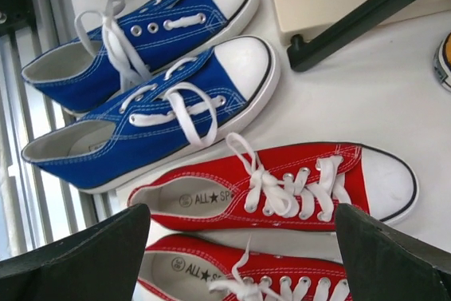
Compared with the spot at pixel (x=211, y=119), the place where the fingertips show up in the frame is lower.
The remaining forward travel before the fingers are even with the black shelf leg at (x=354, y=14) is 195 mm.
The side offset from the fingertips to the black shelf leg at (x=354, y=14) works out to 96 mm to the right.
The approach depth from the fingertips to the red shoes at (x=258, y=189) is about 64 mm.
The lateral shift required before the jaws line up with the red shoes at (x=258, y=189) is 11 mm to the right.
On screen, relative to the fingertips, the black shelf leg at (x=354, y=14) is higher.
